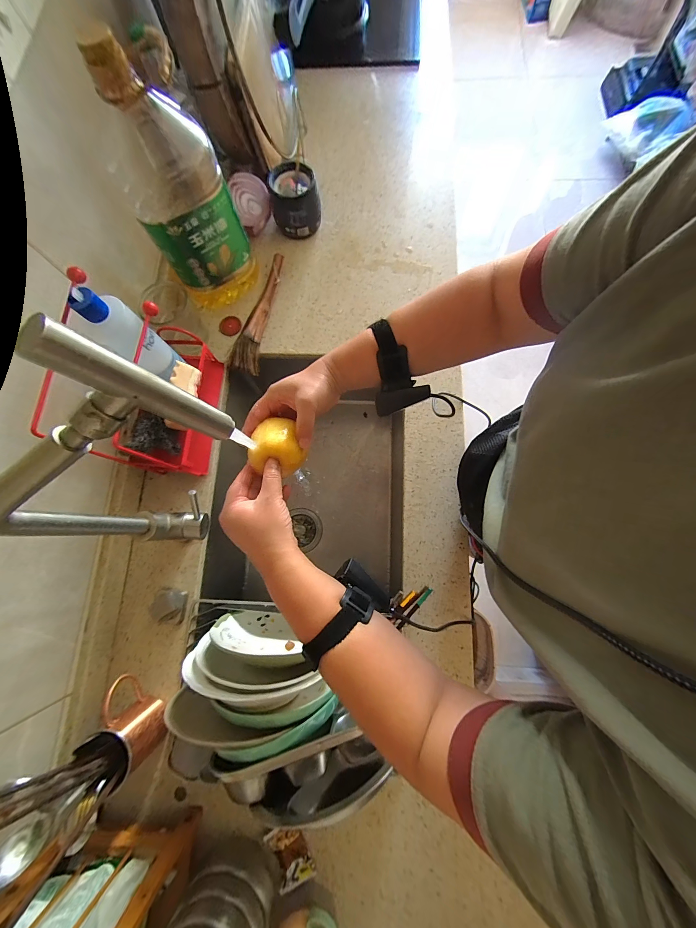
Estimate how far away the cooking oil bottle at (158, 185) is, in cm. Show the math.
Edge pixels: (109, 28), (218, 309)
Actual size parallel to the image plane: about 50.2 cm
Size in pixels = sqrt((218 - 109)^2 + (309 - 28)^2) = 301 px
Focal length: about 310 px
Depth = focal length * actual size / size in pixels = 310 * 50.2 / 301 = 51.7 cm
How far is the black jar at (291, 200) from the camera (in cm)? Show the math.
Edge pixels: (287, 161), (302, 240)
Actual size parallel to the image plane: about 17.0 cm
Size in pixels = sqrt((302 - 287)^2 + (240 - 161)^2) = 80 px
Depth = focal length * actual size / size in pixels = 310 * 17.0 / 80 = 65.9 cm
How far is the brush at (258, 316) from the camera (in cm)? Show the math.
Edge pixels: (275, 253), (248, 375)
Actual size parallel to the image plane: about 25.6 cm
Size in pixels = sqrt((275 - 248)^2 + (375 - 253)^2) = 125 px
Depth = focal length * actual size / size in pixels = 310 * 25.6 / 125 = 63.5 cm
